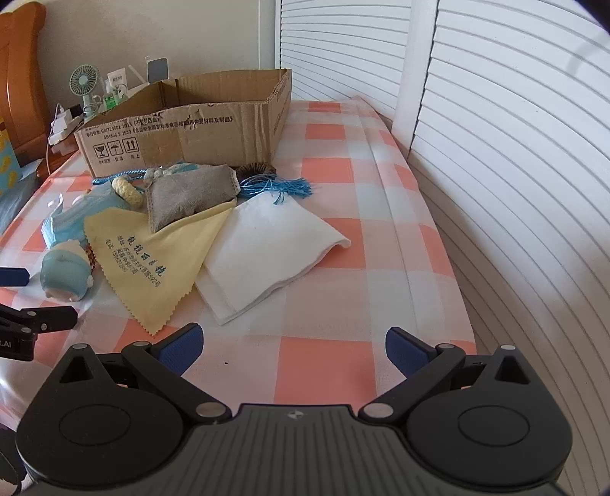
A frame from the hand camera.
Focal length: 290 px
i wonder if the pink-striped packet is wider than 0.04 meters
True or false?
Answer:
This image doesn't seem to have a pink-striped packet in it.
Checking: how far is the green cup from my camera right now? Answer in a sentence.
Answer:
I'd need a view that shows the green cup, and this one doesn't.
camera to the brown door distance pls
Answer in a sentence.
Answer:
I can't find the brown door in this picture.
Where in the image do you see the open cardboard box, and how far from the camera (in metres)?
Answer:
(183, 137), 0.260 meters
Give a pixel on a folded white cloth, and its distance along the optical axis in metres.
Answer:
(267, 251), 0.201 meters
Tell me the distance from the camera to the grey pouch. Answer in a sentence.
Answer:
The grey pouch is at a depth of 0.230 meters.
